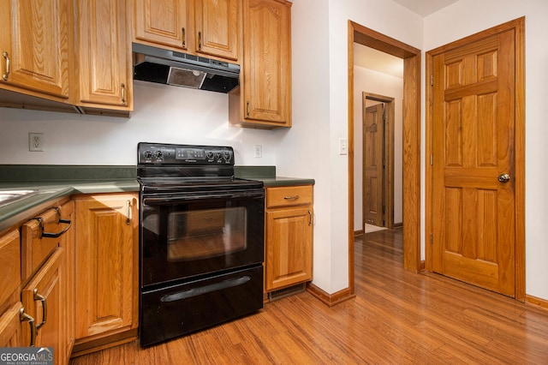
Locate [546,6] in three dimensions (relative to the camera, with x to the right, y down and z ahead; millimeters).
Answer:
(1869, -1206, 1860)

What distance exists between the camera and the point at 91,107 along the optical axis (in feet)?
5.41

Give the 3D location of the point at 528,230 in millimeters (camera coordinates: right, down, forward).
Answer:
(1857, 346, 1979)

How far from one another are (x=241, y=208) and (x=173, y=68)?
1.04m

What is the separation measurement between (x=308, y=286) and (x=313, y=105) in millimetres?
1428

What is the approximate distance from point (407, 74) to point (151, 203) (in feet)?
8.30

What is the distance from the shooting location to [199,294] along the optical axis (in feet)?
5.38

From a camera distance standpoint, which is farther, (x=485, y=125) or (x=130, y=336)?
(x=485, y=125)

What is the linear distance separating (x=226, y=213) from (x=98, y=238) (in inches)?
27.4

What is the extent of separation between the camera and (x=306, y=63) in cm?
216

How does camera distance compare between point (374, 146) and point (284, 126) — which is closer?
point (284, 126)

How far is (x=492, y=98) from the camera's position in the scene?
2.13 meters

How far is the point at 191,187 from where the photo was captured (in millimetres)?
1572

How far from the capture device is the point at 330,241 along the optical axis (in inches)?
78.1

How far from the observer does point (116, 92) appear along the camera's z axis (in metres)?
1.67

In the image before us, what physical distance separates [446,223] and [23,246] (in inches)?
113

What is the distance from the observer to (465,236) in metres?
2.34

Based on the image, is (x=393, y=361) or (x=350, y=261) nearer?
(x=393, y=361)

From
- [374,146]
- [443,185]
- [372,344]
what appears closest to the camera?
[372,344]

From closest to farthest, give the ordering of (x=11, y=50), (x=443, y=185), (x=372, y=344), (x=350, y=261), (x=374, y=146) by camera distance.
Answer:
1. (x=11, y=50)
2. (x=372, y=344)
3. (x=350, y=261)
4. (x=443, y=185)
5. (x=374, y=146)

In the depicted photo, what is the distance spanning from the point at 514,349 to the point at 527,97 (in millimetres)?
1676

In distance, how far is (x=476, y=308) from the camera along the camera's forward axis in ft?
6.33

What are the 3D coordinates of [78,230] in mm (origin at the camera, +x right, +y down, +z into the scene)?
(-994, 241, 1379)
